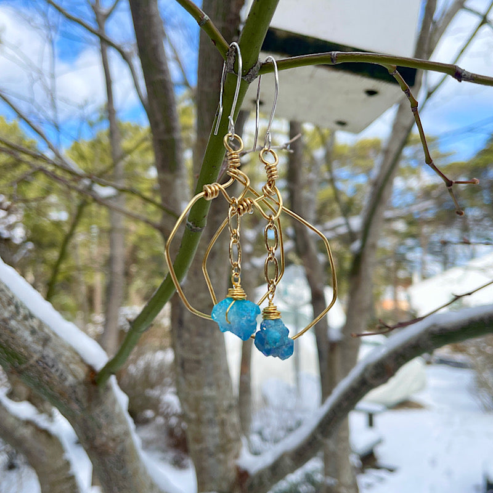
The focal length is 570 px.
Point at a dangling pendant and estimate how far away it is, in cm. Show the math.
Location: (273, 334)
Edges: (268, 302), (280, 358)
Apparent size = sqrt((280 - 268)^2 + (358 - 302)^2) = 57 px
Physical size ≈ 1.4 cm
Depth = focal length * physical size / apparent size = 570 * 1.4 / 57 = 14.0 cm
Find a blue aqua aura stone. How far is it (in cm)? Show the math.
Location: (236, 317)
Edges: (212, 309), (256, 323)
Apparent size = sqrt((256 - 212)^2 + (323 - 309)^2) = 46 px
Physical size ≈ 1.1 cm
Depth = focal length * physical size / apparent size = 570 * 1.1 / 46 = 13.6 cm
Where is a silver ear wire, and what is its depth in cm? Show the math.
Location: (273, 110)
Edges: (254, 150), (273, 57)
Apparent size = sqrt((273 - 254)^2 + (150 - 57)^2) = 95 px
Physical size ≈ 2.2 cm
Depth = focal length * physical size / apparent size = 570 * 2.2 / 95 = 13.2 cm
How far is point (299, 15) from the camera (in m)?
0.188
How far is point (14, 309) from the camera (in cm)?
17.7
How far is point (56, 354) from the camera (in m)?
0.191
